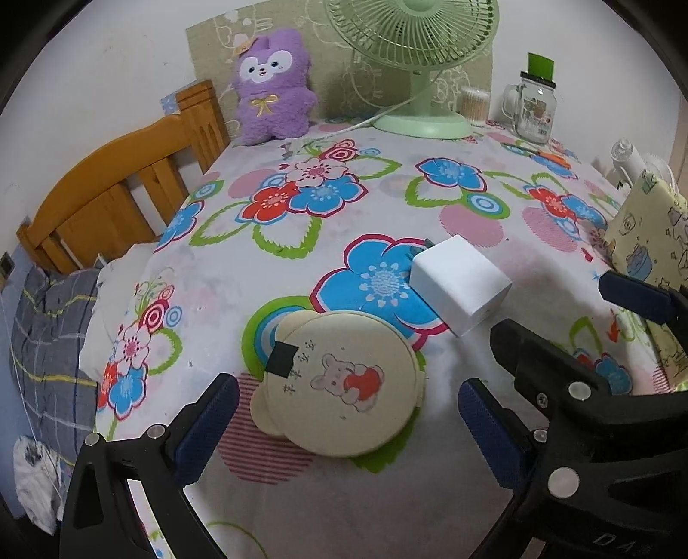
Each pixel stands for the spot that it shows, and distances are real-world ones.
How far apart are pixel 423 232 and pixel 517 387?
0.14 m

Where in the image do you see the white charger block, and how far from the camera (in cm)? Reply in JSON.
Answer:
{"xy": [460, 284], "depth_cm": 12.4}

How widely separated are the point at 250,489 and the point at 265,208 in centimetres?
21.9

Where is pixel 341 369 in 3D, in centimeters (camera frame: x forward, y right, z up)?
(11.9, -0.3, -3.2)

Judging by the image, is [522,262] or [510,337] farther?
[522,262]

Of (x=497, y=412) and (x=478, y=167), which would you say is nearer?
(x=497, y=412)

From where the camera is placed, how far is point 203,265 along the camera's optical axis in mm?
187

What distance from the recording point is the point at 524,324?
0.13 metres

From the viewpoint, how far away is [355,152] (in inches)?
11.32

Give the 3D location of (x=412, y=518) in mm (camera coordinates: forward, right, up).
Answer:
(81, 27, -92)

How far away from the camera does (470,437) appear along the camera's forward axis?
100 mm

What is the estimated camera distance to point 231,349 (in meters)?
0.14

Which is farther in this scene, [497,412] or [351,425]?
[351,425]

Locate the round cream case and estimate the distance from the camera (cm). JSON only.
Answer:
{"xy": [340, 383], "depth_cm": 11.5}

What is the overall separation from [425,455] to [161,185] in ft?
2.13

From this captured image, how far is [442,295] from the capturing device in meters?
0.13

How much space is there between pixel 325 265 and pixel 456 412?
0.387ft

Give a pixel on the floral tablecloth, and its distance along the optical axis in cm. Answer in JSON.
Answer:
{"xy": [301, 267], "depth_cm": 17.4}

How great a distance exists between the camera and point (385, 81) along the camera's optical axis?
37.2cm

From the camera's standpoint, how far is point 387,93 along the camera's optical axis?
39.2 cm
